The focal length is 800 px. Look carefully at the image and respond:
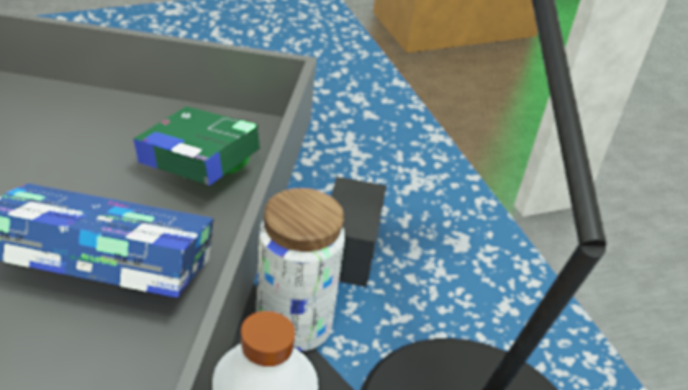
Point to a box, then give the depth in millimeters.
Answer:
[94, 238], 594 millimeters

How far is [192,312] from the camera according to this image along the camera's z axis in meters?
0.64

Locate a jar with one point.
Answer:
(300, 261)

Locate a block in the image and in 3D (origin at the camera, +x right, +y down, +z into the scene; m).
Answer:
(359, 226), at (0.011, 0.026, 0.665)

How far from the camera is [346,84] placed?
0.94 meters

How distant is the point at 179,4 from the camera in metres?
1.05

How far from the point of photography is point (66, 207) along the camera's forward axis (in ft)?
2.10

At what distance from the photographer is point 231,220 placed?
0.73 meters

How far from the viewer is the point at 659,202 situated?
2306 millimetres

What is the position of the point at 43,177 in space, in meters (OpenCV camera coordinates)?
(-0.291, -0.017, 0.750)

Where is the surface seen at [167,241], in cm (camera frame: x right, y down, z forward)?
(-13.5, 3.5, 60.1)

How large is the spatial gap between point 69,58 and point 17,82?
0.231 feet

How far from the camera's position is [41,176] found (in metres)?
0.75

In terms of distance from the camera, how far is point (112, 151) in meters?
0.79
